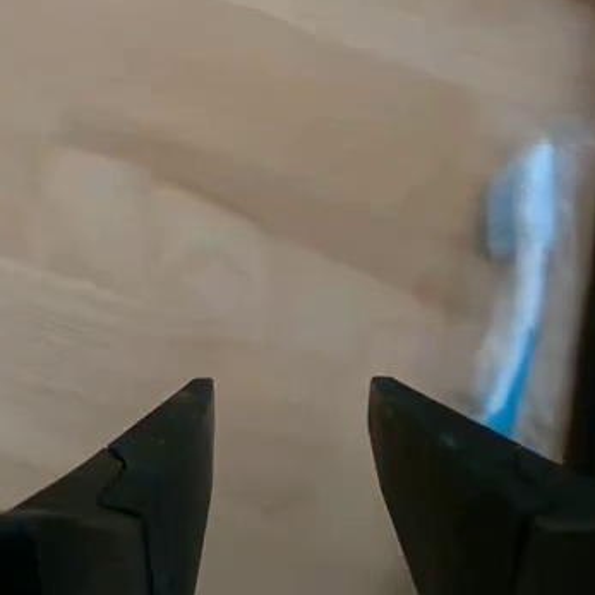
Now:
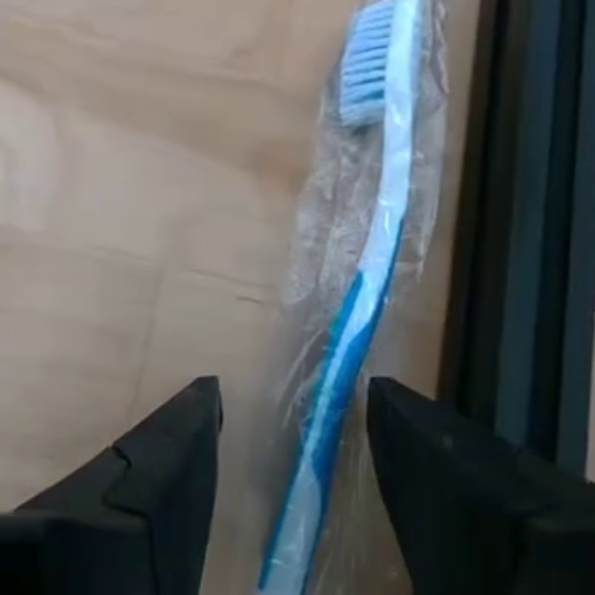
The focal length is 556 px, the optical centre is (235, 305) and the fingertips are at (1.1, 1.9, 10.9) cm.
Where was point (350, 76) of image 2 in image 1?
[495, 219]
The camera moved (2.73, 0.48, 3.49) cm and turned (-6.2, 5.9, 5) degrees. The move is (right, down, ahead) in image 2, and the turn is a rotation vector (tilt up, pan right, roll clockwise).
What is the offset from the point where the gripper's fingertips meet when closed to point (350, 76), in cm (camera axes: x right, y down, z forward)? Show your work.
In image 1: (495, 219)
Lens distortion: small
Corrected for the turn = (495, 219) rotated by (6.2, -5.9, -5) degrees = (423, 141)
Parallax in x = 423 - 350 = 73 px
Pixels from centre = 423 - 235 = 188 px
Depth = (focal length · move right - pixels from centre · move ahead) / parallax = (556 · 2.73 - 188 · 3.49) / 73 = (1517.88 - 656.12) / 73 = 861.76 / 73 = 11.8 cm
Right of the camera = (x - centre x) · depth / focal length = (350 - 235) · 11.8 / 556 = 2.4 cm
Down from the camera = (y - centre y) · depth / focal length = (76 - 305) · 11.8 / 556 = -4.9 cm
Offset = (right, down, depth) - fingertips = (2.4, -4.9, 11.8) - (1.1, 1.9, 10.9) = (1.3, -6.8, 0.9) cm
Between the fingers? no
